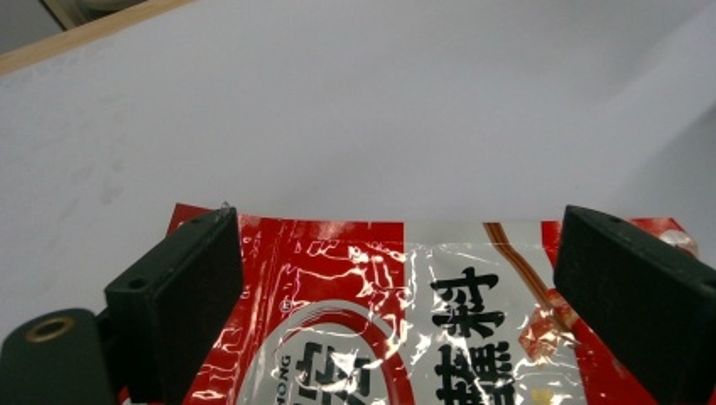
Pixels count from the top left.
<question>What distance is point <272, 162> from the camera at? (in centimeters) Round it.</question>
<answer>~21 centimeters</answer>
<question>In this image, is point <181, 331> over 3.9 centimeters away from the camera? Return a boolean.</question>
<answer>true</answer>
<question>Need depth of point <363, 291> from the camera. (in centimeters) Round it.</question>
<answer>~15 centimeters</answer>
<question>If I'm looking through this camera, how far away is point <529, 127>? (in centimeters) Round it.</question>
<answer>~21 centimeters</answer>
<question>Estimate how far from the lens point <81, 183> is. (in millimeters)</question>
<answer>~215 millimeters</answer>
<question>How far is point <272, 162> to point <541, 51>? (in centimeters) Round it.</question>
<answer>~19 centimeters</answer>
